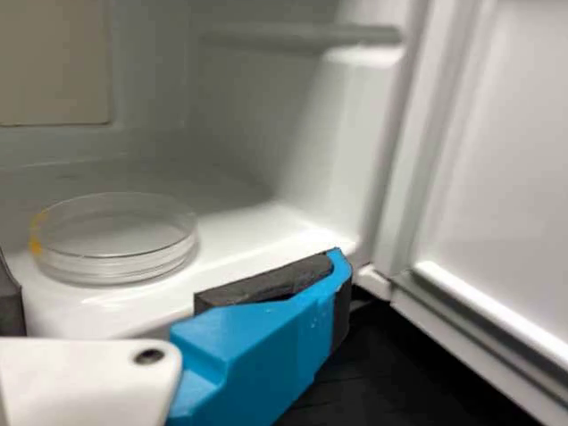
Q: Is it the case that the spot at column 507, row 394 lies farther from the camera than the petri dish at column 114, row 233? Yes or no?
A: No
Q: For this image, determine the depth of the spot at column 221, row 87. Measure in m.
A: ~0.417 m
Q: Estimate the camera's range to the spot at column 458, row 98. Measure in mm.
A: ~223 mm
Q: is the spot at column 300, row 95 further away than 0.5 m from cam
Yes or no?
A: No
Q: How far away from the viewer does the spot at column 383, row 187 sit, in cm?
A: ~28.0 cm
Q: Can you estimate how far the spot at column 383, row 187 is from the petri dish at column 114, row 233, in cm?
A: ~19.3 cm
